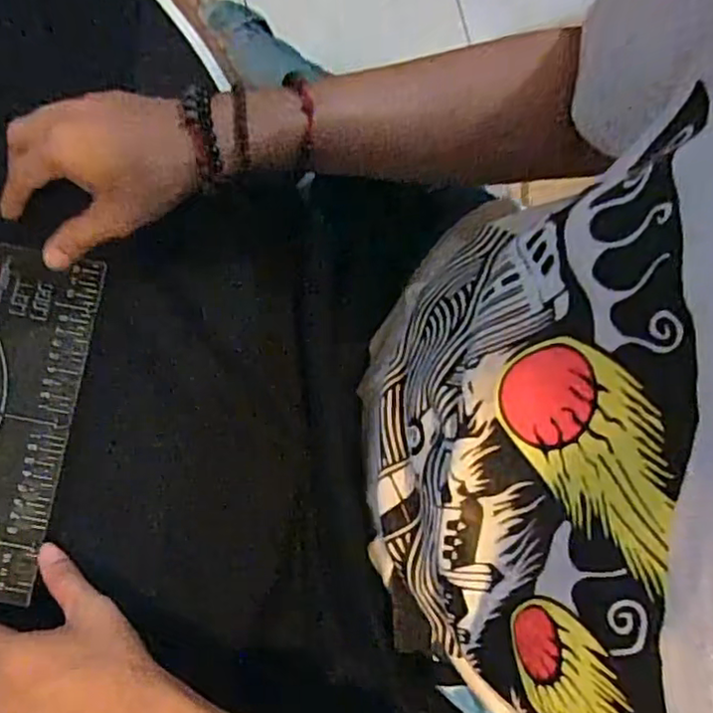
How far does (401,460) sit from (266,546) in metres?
0.154

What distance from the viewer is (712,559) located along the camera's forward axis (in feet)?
0.686

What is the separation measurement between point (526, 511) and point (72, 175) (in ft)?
1.085

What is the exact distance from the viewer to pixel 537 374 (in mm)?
311

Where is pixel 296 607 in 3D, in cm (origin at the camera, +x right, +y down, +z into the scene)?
(-4.7, 19.0, 44.4)

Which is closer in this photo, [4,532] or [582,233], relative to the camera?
[582,233]

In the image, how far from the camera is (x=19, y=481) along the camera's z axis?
0.404 m

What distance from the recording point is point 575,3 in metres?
1.560

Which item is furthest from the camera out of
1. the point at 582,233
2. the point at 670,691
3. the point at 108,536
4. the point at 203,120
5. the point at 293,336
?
the point at 293,336

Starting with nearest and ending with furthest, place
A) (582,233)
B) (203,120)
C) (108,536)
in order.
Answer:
1. (582,233)
2. (203,120)
3. (108,536)

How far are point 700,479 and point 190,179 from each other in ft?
0.994

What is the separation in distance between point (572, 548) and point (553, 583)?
0.016m

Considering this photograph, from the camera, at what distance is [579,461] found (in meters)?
0.282

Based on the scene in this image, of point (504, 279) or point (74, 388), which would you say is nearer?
point (504, 279)

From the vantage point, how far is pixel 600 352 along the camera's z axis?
28.4cm

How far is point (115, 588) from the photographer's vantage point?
412 mm

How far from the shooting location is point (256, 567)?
448mm

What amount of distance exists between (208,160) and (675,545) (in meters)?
0.306

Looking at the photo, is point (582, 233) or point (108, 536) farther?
point (108, 536)

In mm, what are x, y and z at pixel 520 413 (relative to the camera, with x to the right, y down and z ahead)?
(74, 30, 311)

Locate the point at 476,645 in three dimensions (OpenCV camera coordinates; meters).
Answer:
(0.054, 0.140, 0.295)

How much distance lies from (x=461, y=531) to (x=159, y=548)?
0.241m

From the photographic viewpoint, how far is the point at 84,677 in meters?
0.314
